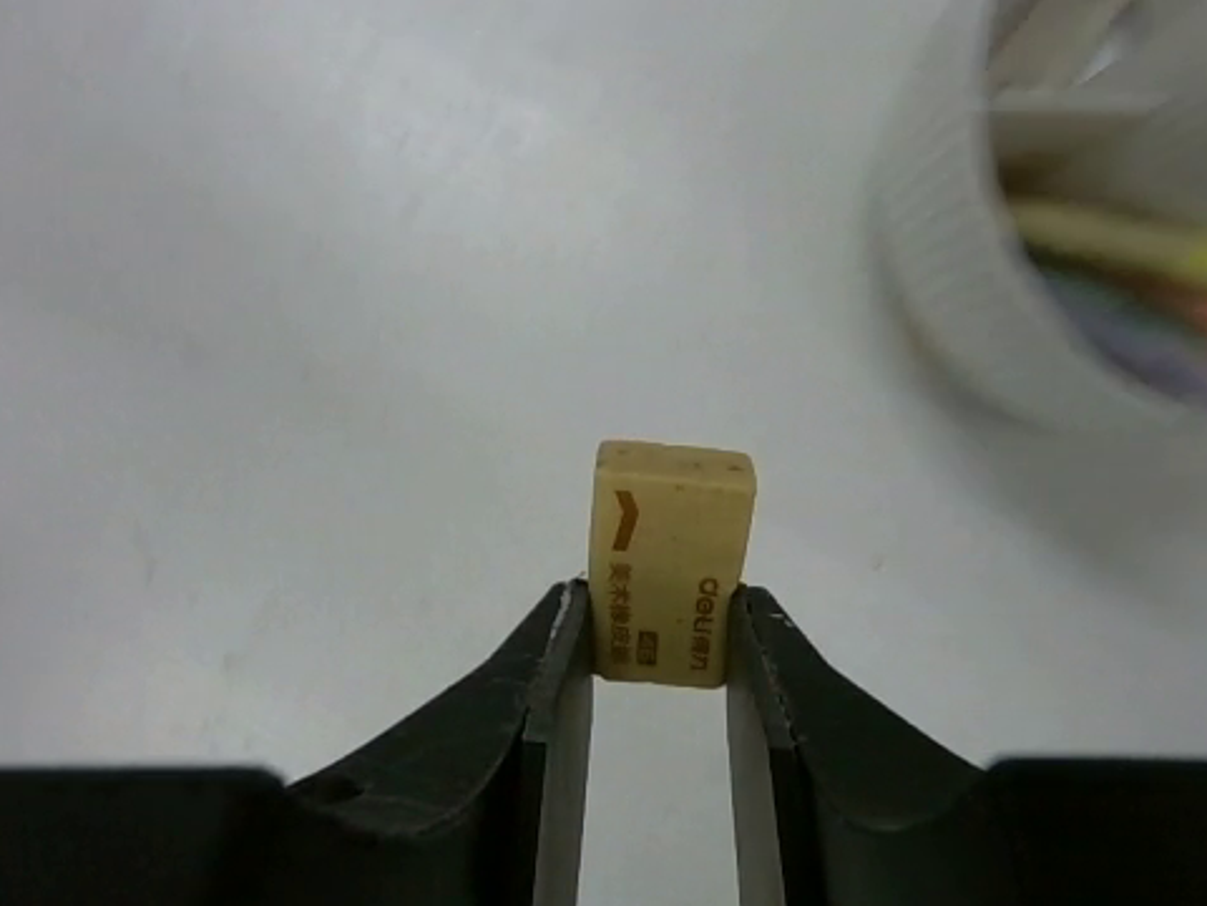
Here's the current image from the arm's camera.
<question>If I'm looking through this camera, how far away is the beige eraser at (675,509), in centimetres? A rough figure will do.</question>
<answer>13</answer>
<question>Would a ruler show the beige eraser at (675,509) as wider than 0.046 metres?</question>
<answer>No.</answer>
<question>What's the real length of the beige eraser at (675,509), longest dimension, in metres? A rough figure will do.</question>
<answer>0.03</answer>
